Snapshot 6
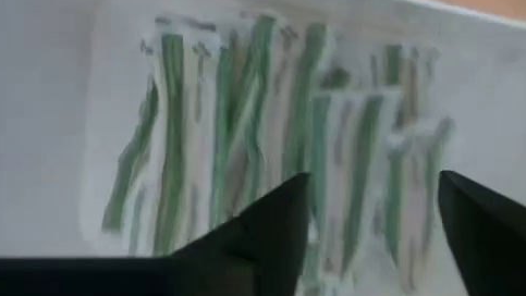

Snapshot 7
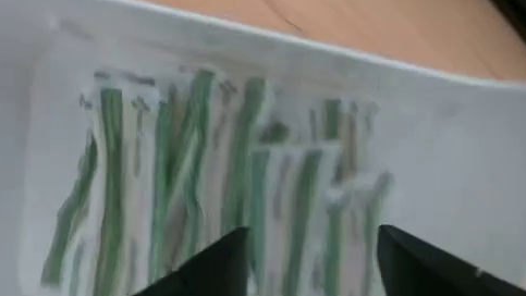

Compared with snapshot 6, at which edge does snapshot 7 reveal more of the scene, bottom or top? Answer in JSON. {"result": "top"}
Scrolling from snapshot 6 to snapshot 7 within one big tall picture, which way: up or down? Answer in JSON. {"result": "up"}
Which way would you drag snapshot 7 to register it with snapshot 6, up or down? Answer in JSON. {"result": "up"}
